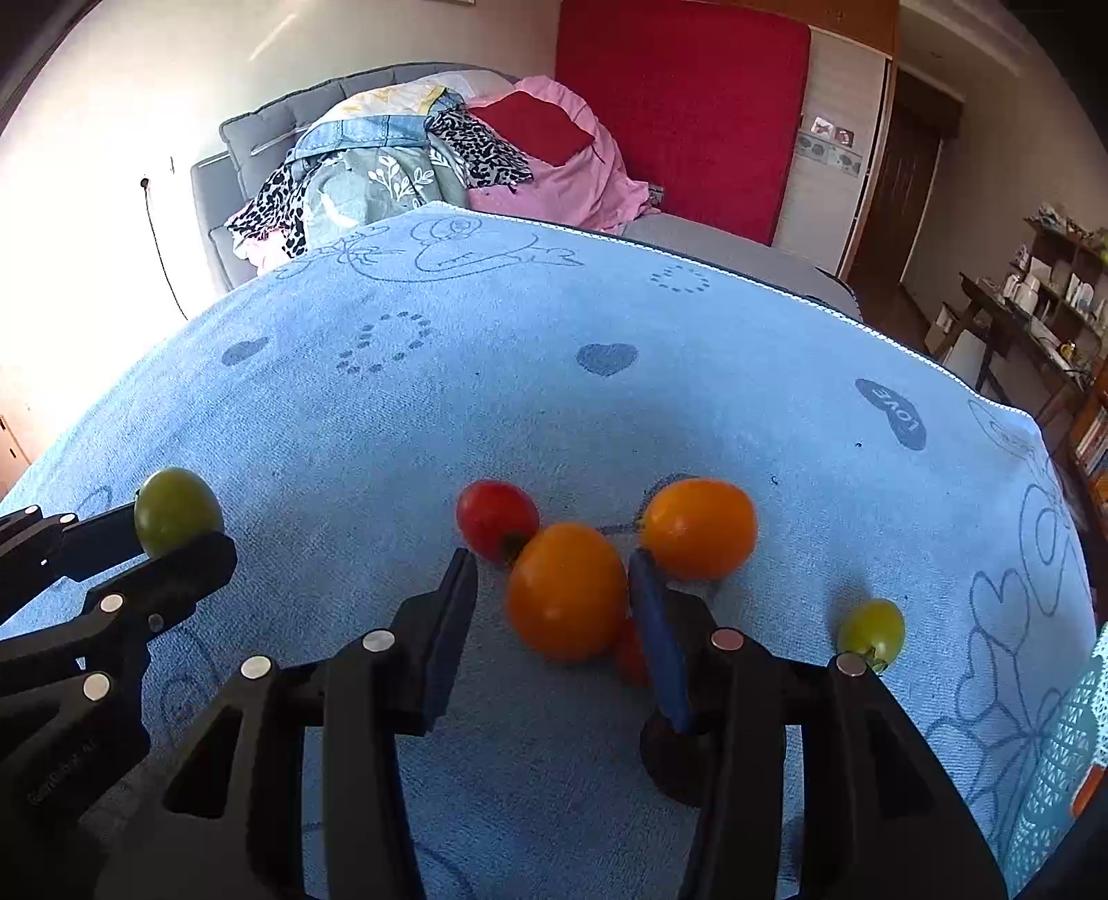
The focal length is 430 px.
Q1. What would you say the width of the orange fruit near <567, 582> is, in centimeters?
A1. Roughly 3.5 cm.

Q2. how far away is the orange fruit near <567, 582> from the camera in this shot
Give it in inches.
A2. Roughly 4.4 in.

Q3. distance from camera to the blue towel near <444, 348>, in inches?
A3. Roughly 9.0 in.

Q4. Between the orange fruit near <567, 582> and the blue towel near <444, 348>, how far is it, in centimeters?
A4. Roughly 16.4 cm.

